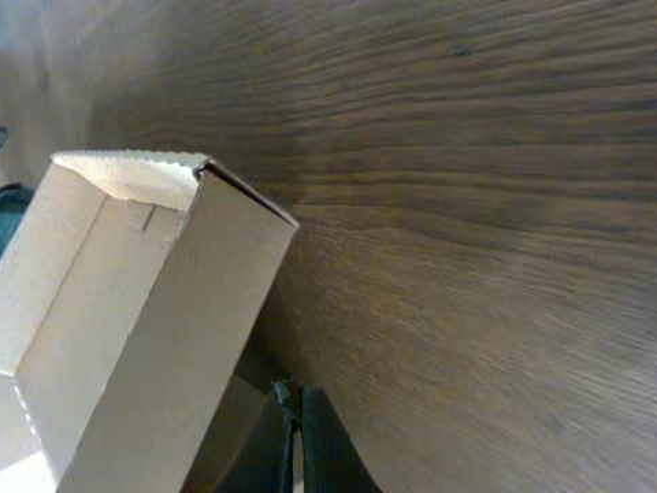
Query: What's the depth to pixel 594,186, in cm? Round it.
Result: About 9 centimetres
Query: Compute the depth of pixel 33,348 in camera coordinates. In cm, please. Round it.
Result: About 26 centimetres
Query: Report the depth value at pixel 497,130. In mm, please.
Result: About 103 millimetres
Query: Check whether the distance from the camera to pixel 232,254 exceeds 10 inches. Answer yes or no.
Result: No
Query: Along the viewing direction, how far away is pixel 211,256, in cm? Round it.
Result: About 13 centimetres
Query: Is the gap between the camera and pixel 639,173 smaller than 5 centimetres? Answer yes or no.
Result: No
